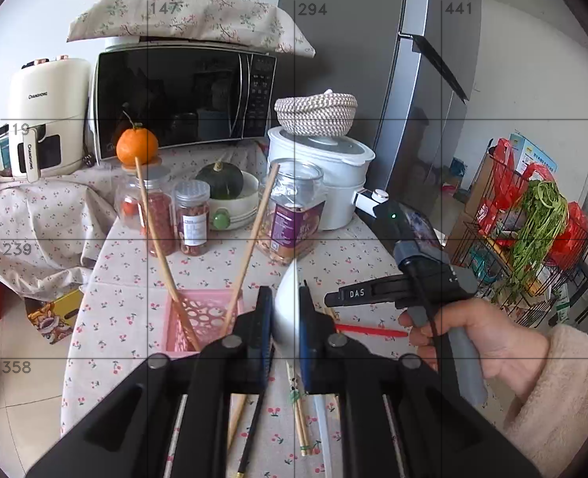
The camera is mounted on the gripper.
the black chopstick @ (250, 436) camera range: 19.0 cm.
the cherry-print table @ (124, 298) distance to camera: 28.8 cm.
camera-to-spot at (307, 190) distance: 35.9 cm.
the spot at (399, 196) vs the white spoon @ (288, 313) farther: The spot at (399, 196).
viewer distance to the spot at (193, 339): 22.6 cm.
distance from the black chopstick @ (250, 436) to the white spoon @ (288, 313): 20.4 cm.
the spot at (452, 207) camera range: 188.4 cm.
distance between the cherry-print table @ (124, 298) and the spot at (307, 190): 32.2 cm.
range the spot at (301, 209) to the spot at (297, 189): 3.1 cm.
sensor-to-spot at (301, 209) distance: 36.4 cm.
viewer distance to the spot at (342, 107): 41.5 cm.
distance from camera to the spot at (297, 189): 35.5 cm.
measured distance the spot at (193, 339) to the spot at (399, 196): 70.6 cm.
